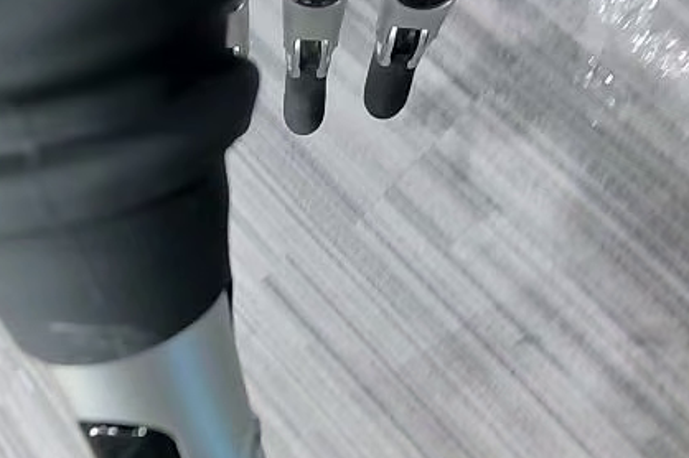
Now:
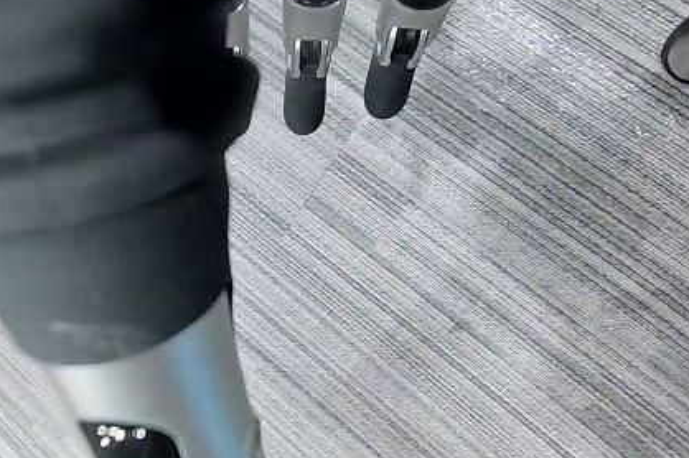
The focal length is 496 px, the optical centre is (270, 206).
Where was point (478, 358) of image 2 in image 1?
[542, 373]
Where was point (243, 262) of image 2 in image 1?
[310, 242]
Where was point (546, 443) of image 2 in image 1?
out of view
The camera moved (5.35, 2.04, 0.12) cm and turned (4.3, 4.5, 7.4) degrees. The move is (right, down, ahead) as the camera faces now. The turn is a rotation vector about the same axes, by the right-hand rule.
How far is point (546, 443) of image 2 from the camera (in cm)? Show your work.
Same point in image 1: out of view, so can't triangulate
Depth by eye ≈ 58.2 cm
